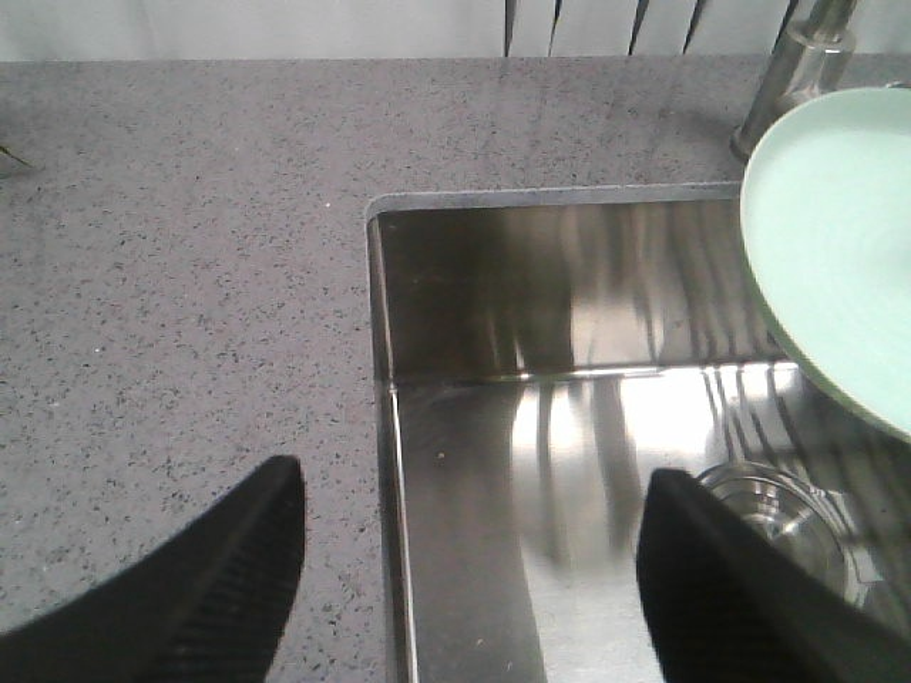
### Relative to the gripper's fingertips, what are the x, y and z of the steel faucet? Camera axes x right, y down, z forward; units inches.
[9.1, -7.4, 12.2]

